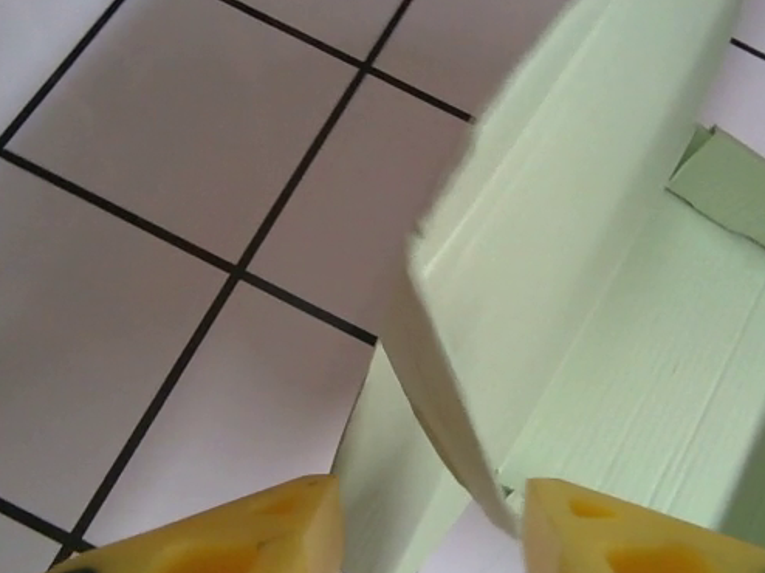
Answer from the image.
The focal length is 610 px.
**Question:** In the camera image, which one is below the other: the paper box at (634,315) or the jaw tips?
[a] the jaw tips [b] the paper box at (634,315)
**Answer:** [a]

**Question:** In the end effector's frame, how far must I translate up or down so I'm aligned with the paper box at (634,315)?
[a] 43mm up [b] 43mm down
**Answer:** [b]

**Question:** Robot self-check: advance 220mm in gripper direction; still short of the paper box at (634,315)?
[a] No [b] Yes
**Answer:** [a]

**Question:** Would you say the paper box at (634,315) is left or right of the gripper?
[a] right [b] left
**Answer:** [a]

